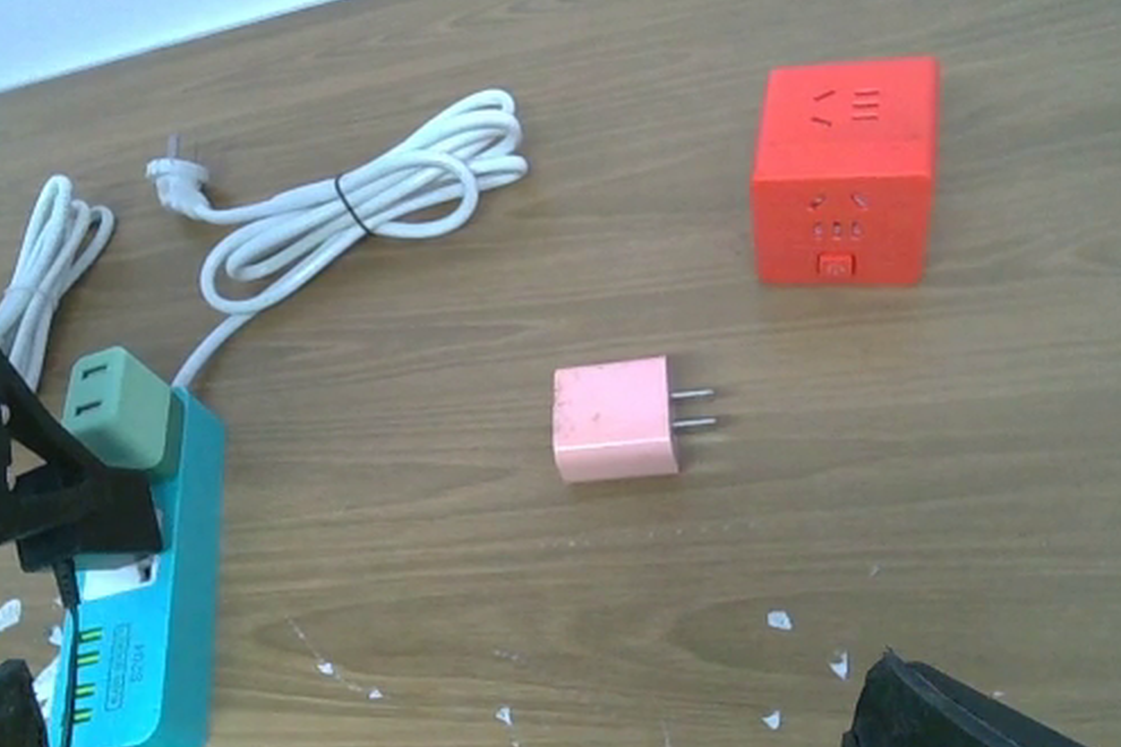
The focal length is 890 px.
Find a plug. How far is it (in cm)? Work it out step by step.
Pixel: (619, 422)
Opposite edges: (628, 361), (638, 476)
Size in pixels = √((638 - 628)² + (476 - 361)²) = 115 px
True size ≈ 4.2 cm
Distance = focal length × true size / size in pixels = 890 × 4.2 / 115 = 32.5 cm
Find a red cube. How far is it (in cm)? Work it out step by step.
Pixel: (845, 127)
Opposite edges: (845, 64), (845, 281)
Size in pixels = 281 - 64 = 217 px
True size ≈ 7.9 cm
Distance = focal length × true size / size in pixels = 890 × 7.9 / 217 = 32.4 cm
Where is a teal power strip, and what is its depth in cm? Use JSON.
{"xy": [148, 612], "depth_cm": 33.5}
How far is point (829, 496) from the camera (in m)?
0.303
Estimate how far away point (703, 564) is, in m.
0.305
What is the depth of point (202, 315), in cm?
46.6
